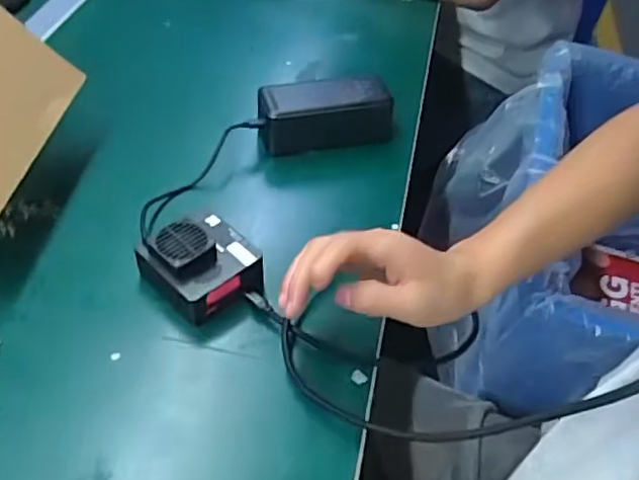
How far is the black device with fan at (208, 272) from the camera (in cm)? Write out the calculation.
Edge pixels: (153, 287), (250, 243)
Physical size ≈ 8.5 cm
Apparent size = √((250 - 153)² + (287 - 243)²) = 107 px
Focal length ≈ 630 px
Depth = focal length · physical size / apparent size = 630 · 8.5 / 107 = 50.0 cm
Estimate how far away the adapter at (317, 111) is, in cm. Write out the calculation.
Edge pixels: (257, 116), (393, 99)
Physical size ≈ 14.1 cm
Apparent size = √((393 - 257)² + (116 - 99)²) = 137 px
Depth = focal length · physical size / apparent size = 630 · 14.1 / 137 = 64.8 cm
